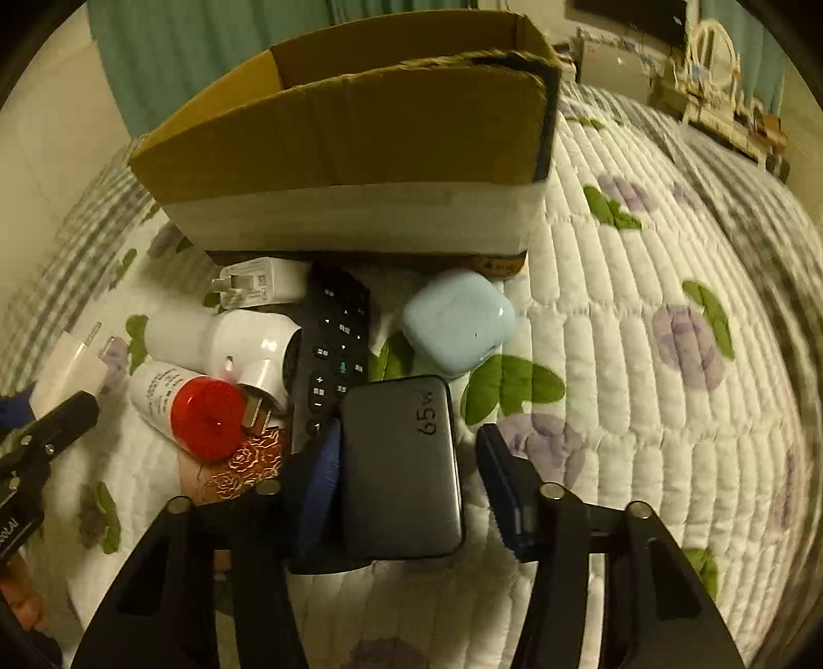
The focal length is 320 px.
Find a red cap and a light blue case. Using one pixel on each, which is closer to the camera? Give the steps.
Red cap: pixel (207, 409), depth ≈ 10.6 cm
Light blue case: pixel (458, 319), depth ≈ 13.8 cm
Depths: 10.6 < 13.8
Answer: red cap
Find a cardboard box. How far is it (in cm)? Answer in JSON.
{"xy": [298, 152], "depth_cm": 9.6}
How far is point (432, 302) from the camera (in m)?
0.144
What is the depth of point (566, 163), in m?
0.190
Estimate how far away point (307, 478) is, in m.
0.080
